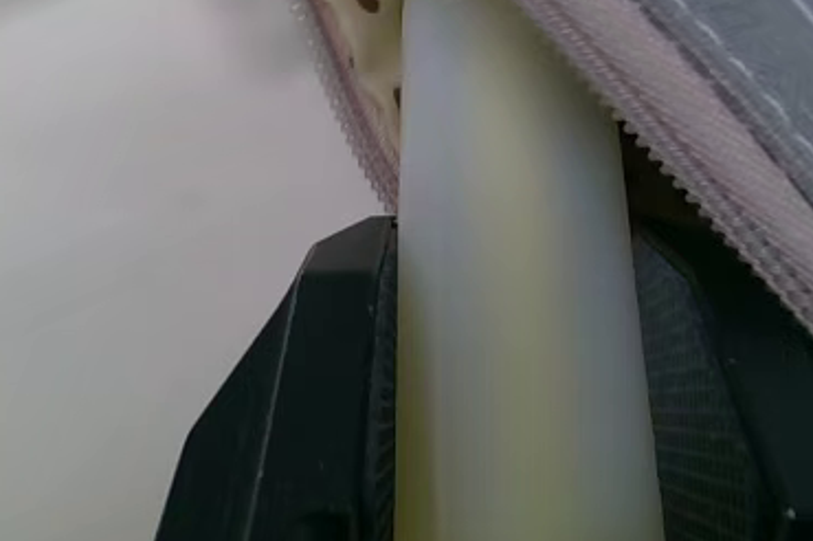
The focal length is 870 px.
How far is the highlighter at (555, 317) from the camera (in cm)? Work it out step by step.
Real size ≈ 2.2 cm
Opposite edges: (402, 315), (639, 319)
Apparent size = √((639 − 402)² + (319 − 315)²) = 237 px
Distance = focal length × real size ÷ apparent size = 870 × 2.2 ÷ 237 = 8.1 cm
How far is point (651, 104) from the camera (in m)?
0.069
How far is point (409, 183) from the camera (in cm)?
8.9
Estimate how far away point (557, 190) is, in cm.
8.4
